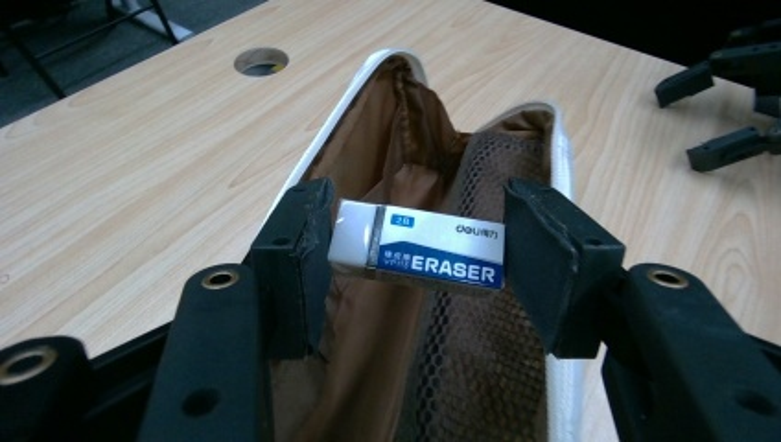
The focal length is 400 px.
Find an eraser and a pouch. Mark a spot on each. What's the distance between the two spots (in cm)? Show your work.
Eraser: pixel (400, 244), depth ≈ 10.4 cm
Pouch: pixel (431, 371), depth ≈ 14.7 cm
Offset in the image plane ≈ 5.1 cm
Depth offset = 14.7 - 10.4 = 4.3 cm
Total distance = sqrt(offset in the image plane^2 + depth offset^2) = sqrt(5.1^2 + 4.3^2) = 6.7 cm
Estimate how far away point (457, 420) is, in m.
0.134
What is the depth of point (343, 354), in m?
0.200
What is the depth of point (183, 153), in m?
0.290
